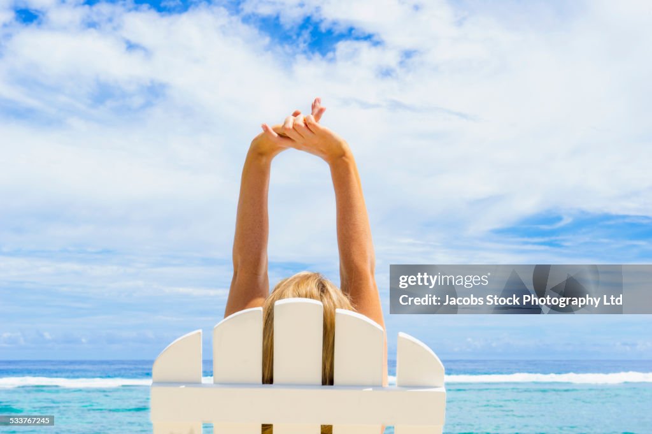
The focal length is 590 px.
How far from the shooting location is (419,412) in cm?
142

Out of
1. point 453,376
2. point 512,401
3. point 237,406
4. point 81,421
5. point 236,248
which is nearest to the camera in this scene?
point 237,406

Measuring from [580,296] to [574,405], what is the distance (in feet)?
9.38

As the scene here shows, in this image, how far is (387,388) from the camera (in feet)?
4.68

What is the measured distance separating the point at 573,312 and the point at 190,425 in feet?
60.4

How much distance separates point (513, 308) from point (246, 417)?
520 inches

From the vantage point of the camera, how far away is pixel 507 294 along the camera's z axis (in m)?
13.3

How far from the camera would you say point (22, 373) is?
1675 cm

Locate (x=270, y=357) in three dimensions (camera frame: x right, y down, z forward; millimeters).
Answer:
(-140, 355, 1494)

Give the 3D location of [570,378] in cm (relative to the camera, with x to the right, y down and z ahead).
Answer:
(686, 455, 1658)

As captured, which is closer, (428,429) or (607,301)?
(428,429)

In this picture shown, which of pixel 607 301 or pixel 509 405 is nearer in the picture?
pixel 509 405

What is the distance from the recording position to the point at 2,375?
53.4 feet

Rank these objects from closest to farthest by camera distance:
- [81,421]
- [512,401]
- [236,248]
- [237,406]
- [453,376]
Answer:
[237,406] → [236,248] → [81,421] → [512,401] → [453,376]

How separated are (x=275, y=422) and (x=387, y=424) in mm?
271

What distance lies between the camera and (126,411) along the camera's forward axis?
1045cm

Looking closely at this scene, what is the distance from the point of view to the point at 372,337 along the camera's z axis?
1.44 m

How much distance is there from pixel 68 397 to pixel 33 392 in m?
1.68

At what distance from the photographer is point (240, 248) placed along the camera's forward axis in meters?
2.43

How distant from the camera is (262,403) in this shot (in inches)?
56.2

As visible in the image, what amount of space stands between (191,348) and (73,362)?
20.0 meters

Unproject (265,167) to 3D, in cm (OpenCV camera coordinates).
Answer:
(-26, -21, 249)

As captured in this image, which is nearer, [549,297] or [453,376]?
[549,297]
